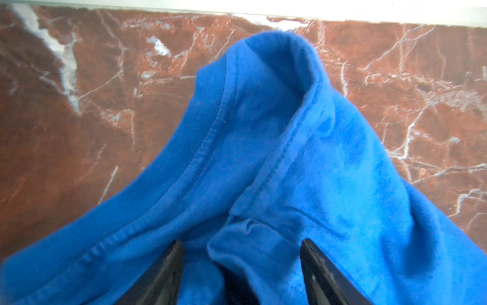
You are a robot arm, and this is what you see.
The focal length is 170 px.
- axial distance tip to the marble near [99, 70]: 5 cm
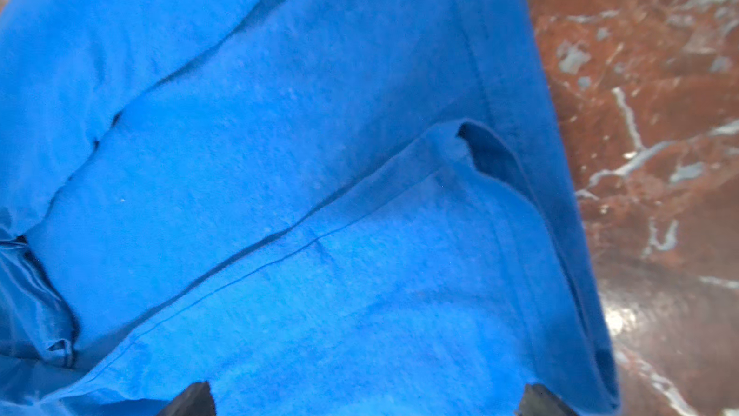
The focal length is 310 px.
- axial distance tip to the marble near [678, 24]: 4 cm
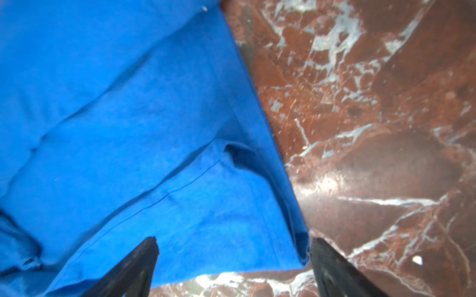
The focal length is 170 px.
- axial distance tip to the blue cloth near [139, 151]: 7 cm
